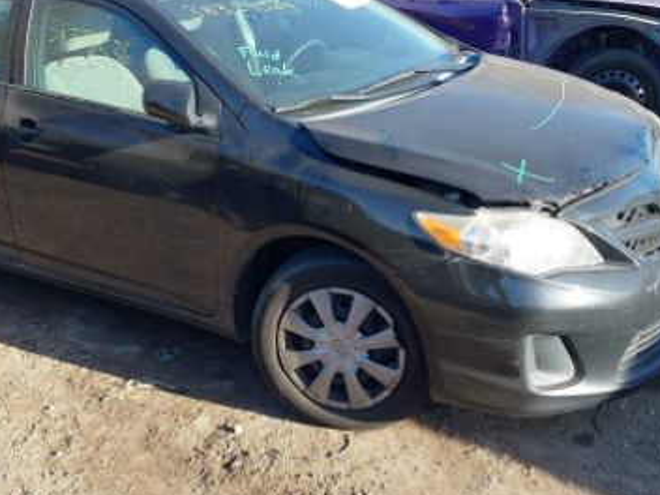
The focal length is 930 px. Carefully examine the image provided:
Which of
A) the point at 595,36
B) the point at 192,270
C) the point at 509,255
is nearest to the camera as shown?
the point at 509,255

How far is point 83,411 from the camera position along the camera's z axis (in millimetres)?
3598

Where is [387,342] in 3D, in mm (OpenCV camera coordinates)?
(192, 319, 3203)

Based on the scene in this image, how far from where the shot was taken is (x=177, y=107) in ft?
10.9

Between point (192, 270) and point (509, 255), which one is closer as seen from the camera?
point (509, 255)

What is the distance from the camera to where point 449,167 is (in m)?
3.06

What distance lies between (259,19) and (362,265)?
4.14 feet

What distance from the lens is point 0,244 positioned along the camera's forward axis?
414 centimetres

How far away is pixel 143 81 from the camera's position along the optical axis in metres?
3.55

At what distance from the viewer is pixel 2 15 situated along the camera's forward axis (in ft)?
13.0

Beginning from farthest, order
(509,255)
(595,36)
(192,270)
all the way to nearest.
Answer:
(595,36) > (192,270) > (509,255)

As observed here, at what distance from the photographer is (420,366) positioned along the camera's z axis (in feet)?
10.5

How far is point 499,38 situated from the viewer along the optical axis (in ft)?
22.1

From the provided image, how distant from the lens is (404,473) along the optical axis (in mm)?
3221

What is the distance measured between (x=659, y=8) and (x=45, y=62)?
4.44 m

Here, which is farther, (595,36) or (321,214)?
(595,36)

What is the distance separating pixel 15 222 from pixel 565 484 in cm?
248

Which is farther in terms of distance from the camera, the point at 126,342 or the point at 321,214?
the point at 126,342

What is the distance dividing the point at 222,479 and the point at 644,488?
4.55 feet

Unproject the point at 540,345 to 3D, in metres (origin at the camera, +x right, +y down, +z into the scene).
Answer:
(0.67, 0.31, 3.03)

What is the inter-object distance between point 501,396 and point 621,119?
1302 millimetres

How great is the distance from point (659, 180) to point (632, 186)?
0.20 m

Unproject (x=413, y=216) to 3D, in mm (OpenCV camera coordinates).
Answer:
(266, -101, 2997)
